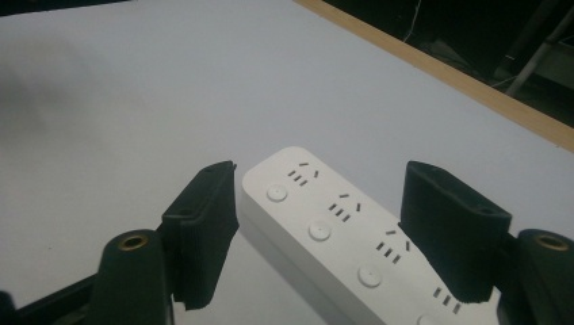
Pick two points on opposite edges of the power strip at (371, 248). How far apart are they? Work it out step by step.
Real size ≈ 7.2 cm
Edges: (334, 301), (395, 217)
Size in pixels = √((395 − 334)² + (301 − 217)²) = 104 px
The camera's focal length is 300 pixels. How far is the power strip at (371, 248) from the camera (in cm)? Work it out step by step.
Distance = focal length × real size / size in pixels = 300 × 7.2 / 104 = 20.8 cm
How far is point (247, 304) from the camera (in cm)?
19.2
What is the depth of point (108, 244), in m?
0.063
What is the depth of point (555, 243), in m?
0.063
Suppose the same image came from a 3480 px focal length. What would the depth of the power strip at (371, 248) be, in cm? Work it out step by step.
Distance = focal length × real size / size in pixels = 3480 × 7.2 / 104 = 240.9 cm
